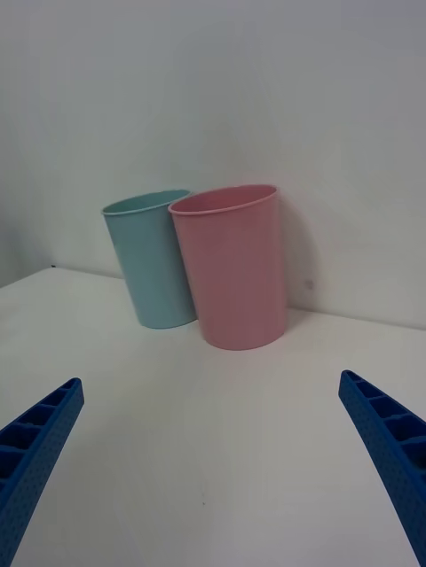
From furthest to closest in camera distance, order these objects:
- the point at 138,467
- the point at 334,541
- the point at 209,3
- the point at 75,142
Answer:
the point at 75,142 > the point at 209,3 > the point at 138,467 > the point at 334,541

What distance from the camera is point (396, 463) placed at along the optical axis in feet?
0.323

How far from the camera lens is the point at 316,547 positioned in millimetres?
278

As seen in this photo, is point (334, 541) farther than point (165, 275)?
No

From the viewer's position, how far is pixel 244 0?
460mm

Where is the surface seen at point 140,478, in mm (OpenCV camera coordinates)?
(-72, 203, 364)

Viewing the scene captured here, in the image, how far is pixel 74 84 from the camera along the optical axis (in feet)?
2.345

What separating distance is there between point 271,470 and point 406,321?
0.315 metres

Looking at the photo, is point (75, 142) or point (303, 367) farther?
point (75, 142)

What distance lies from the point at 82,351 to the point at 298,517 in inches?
17.42

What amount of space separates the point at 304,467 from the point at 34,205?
1.000m

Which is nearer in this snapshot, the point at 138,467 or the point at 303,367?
the point at 138,467

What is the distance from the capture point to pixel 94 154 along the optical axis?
77.1cm

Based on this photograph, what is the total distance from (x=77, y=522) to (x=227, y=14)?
25.38 inches

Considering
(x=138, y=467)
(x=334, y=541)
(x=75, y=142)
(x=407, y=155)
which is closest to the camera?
(x=334, y=541)

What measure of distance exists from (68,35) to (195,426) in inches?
29.44

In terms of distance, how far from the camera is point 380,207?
1.548 ft

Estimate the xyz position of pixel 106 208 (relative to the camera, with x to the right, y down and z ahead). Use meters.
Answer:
(-0.185, -0.141, 0.630)

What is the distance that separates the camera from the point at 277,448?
14.47 inches

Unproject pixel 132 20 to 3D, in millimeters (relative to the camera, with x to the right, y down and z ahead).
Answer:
(-128, -443, 573)

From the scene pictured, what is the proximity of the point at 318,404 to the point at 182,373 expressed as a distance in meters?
0.198

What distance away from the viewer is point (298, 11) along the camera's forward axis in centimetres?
42.8

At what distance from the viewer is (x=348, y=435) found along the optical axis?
0.365 metres
